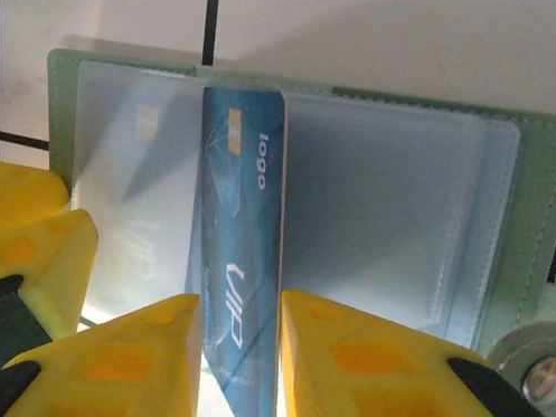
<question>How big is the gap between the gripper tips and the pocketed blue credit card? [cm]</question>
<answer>4.3 cm.</answer>
